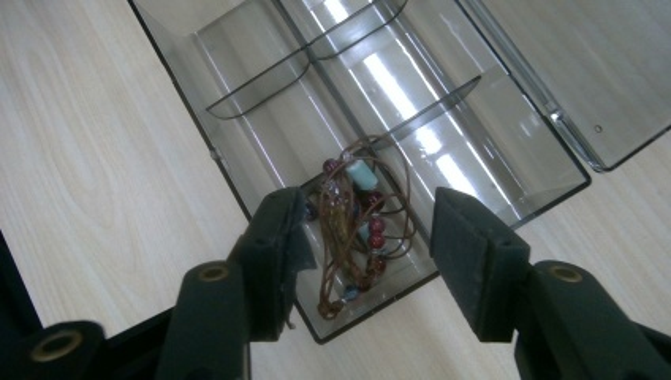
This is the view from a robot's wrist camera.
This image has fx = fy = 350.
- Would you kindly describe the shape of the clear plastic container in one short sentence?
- The clear container is rectangular.
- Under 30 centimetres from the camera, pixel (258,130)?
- Yes.
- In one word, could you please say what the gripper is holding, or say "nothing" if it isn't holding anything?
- Nothing
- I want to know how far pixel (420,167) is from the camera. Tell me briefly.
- The camera is 18.0 centimetres from pixel (420,167).
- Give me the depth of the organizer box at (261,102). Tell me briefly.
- Maybe 19.3 centimetres.
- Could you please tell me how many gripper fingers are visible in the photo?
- Two fingers
